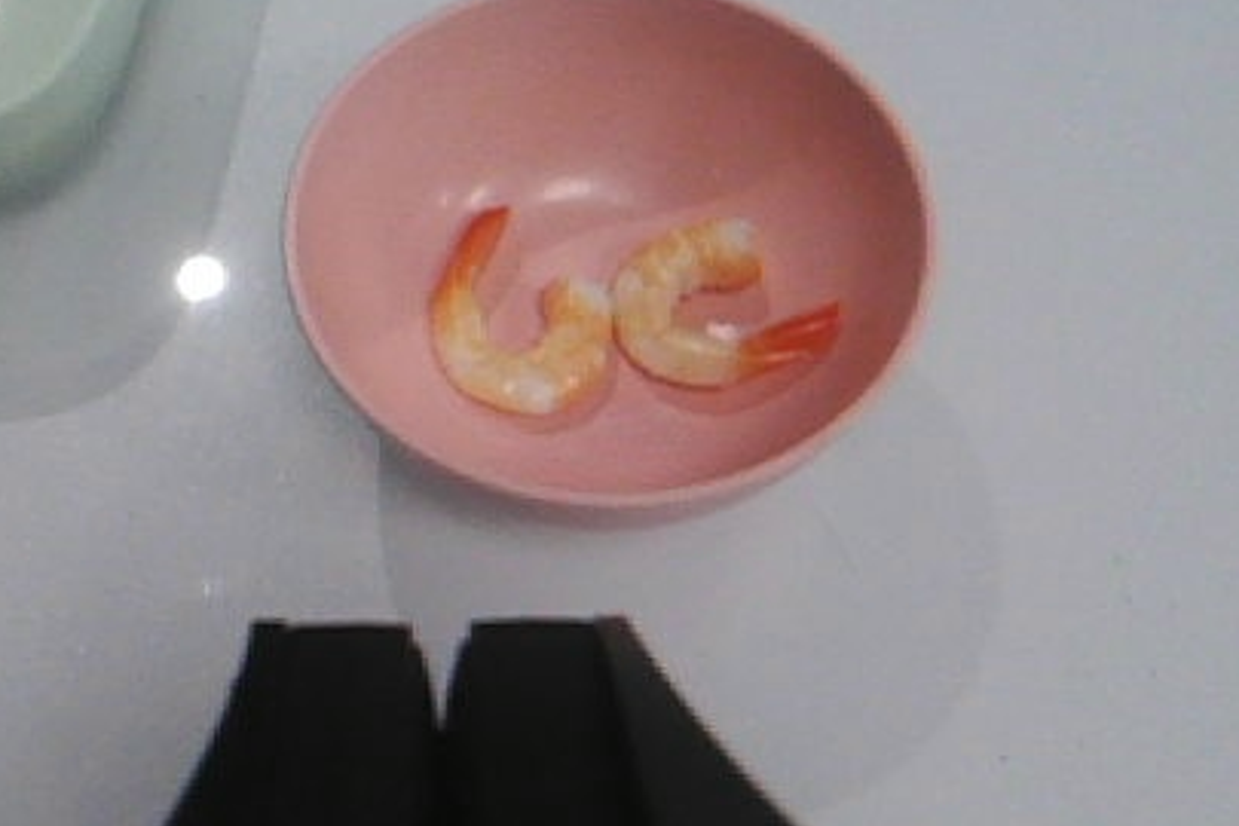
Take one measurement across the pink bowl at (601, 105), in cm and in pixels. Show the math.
Physical span ≈ 13.3 cm
Opposite edges: (286, 243), (931, 243)
Span in the image = 931 − 286 = 645 px
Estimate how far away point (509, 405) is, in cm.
34.7
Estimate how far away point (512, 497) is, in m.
0.288
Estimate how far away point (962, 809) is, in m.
0.309
